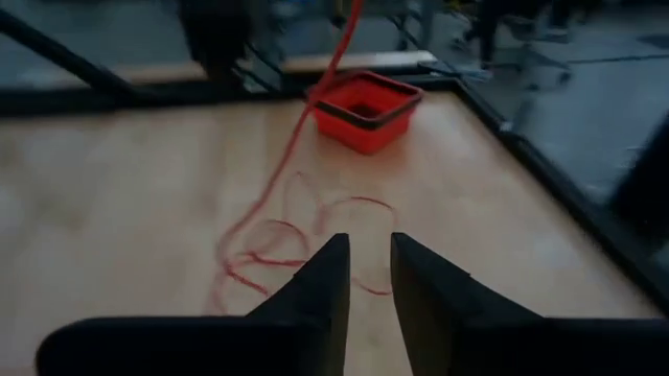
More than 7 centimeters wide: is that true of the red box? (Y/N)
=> Y.
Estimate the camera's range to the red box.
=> 48.7 centimeters.
